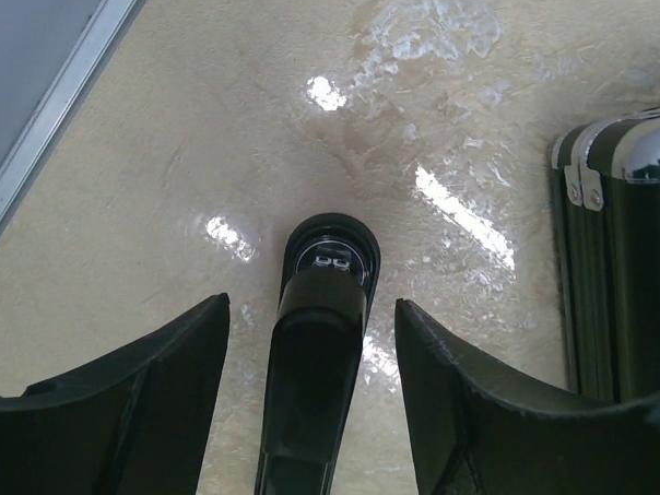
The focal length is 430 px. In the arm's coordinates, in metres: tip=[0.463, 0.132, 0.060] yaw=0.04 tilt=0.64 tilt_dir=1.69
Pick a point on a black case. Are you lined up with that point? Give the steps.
Black case: at (613, 166)
Where the gripper would land if lowered straight down: (311, 306)
Offset right in the picture: about 0.092 m
Offset up in the picture: about 0.049 m
Picture right, in the arm's axes = (cos(yaw), sin(yaw)) = (cos(0.04), sin(0.04)) = (0.999, 0.040)
Picture up, in the arm's axes = (-sin(yaw), cos(yaw)) = (-0.040, 0.999)
Move = offset right * picture right + offset up * picture up = 0.092 * (0.999, 0.040) + 0.049 * (-0.040, 0.999) = (0.090, 0.053) m
Goal = tip + move = (0.463, 0.132) + (0.090, 0.053) = (0.553, 0.185) m
Length of the move = sqrt(0.090^2 + 0.053^2) = 0.104 m
Lined up (within 0.02 m)? 0.104 >= 0.02, so no
